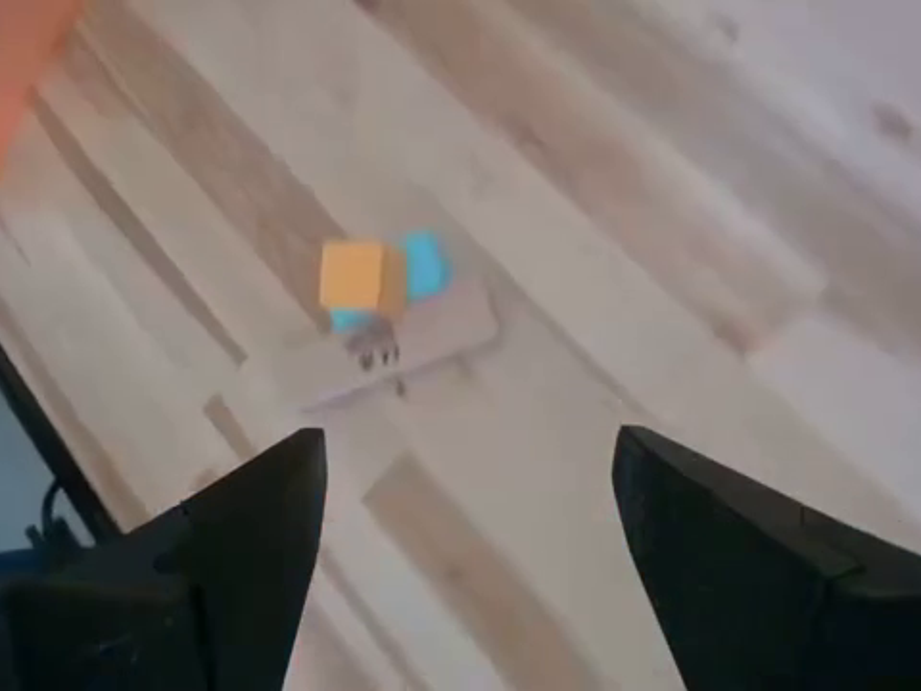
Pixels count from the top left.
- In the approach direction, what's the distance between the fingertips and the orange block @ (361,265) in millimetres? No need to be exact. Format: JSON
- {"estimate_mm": 176}
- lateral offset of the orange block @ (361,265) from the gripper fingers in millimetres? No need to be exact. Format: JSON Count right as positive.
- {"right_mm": -33}
